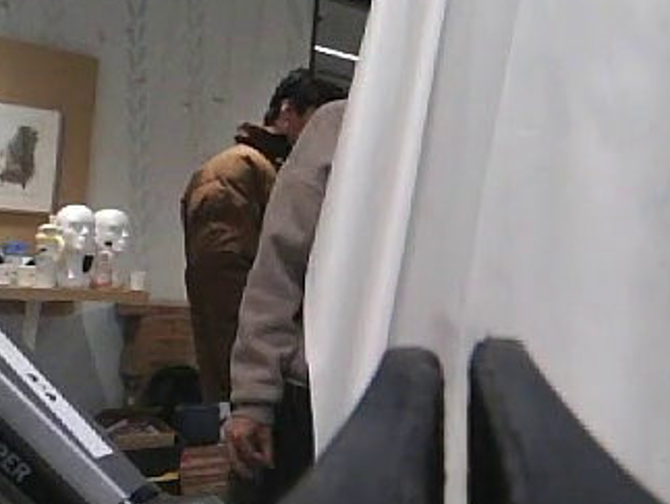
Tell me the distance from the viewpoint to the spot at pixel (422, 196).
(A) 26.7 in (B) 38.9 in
(B) 38.9 in

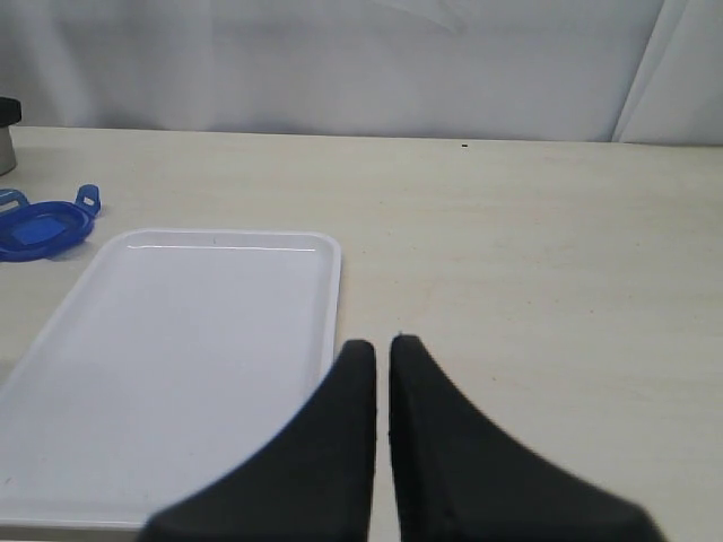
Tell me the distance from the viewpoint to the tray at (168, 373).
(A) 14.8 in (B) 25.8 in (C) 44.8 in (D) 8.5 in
(A) 14.8 in

